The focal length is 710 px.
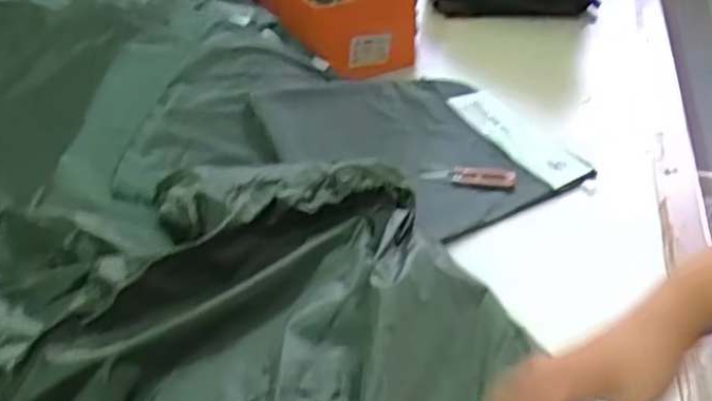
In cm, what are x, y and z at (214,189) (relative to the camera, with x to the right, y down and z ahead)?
(-12.2, -1.1, 66.2)

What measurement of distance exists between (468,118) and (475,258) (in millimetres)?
213

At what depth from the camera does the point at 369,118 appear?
0.830m

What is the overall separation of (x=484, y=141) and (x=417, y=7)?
32.9 centimetres

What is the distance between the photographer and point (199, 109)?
0.760 m

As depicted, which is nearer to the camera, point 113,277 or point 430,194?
point 113,277

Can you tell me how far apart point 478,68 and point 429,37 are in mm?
121

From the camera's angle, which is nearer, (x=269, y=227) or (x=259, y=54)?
(x=269, y=227)

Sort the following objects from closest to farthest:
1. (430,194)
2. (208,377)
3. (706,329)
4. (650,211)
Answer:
(706,329)
(208,377)
(430,194)
(650,211)

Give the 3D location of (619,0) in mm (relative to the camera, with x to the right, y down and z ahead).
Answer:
(511, -391, 1322)

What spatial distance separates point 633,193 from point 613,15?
0.473 metres

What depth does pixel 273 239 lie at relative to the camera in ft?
2.205

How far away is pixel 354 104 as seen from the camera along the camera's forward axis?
83.5 centimetres

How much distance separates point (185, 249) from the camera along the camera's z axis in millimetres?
614

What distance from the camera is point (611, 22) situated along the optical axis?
4.291 ft

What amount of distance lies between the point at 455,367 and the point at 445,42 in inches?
28.69

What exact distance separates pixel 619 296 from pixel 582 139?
27.0cm

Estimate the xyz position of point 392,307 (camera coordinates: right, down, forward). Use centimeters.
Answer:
(3.0, 8.5, 57.6)

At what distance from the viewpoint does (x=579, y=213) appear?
0.985m

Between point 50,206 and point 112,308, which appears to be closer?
point 112,308

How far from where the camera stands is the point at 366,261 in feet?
2.127

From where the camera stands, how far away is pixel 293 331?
60.8 centimetres

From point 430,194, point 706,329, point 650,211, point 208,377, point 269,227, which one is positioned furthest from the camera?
point 650,211
